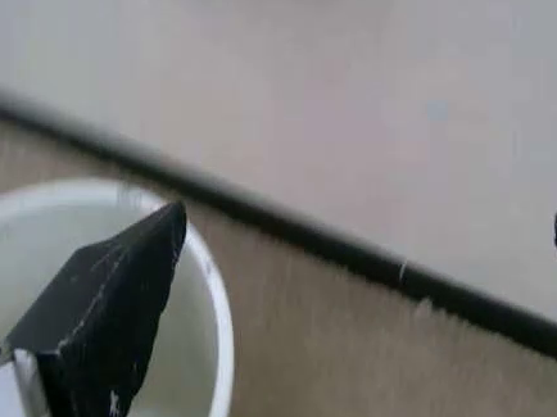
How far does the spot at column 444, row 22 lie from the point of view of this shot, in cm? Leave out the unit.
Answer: 37.8
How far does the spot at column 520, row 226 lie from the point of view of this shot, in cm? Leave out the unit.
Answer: 46.0
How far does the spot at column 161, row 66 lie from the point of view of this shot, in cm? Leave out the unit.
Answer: 56.6
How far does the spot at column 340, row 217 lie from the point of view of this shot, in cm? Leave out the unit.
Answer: 58.4
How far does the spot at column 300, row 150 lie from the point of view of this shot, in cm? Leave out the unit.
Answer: 55.3
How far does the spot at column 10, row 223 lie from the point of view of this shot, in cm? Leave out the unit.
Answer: 33.9
